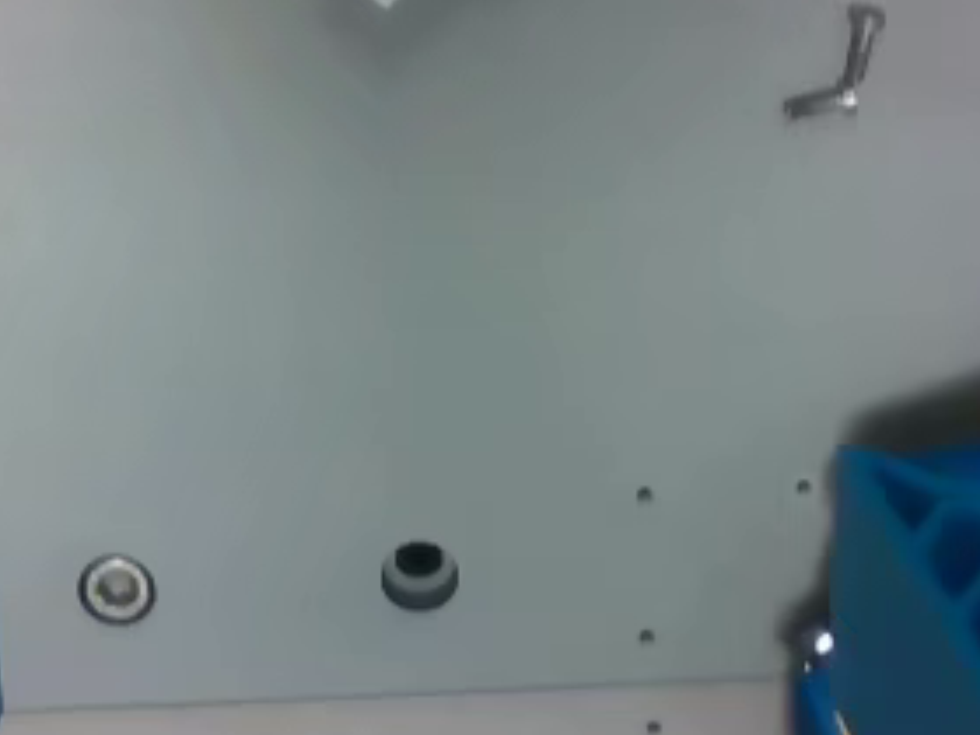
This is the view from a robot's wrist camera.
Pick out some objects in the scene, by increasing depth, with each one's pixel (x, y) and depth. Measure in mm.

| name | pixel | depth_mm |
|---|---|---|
| metal screw | [866, 22] | 440 |
| metal screw | [113, 589] | 487 |

